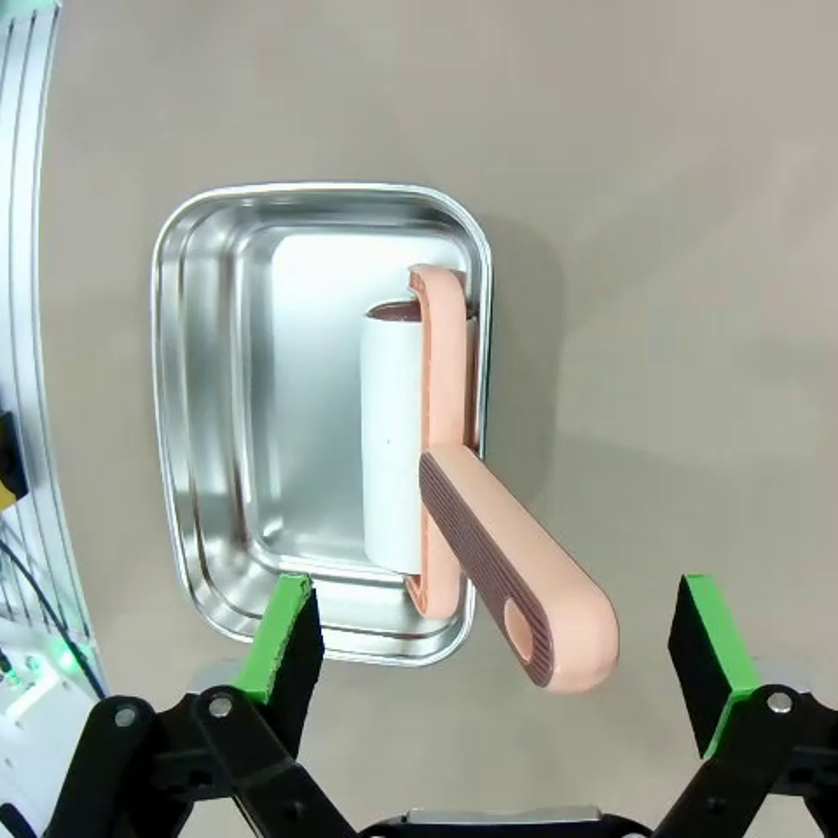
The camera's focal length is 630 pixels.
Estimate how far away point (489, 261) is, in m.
0.20
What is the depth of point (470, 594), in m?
0.24
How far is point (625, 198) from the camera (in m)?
0.24
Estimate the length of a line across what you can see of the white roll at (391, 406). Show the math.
Real size: about 10.3 cm
Opposite edges: (391, 302), (391, 570)
Size in pixels = 570 - 302 = 268 px
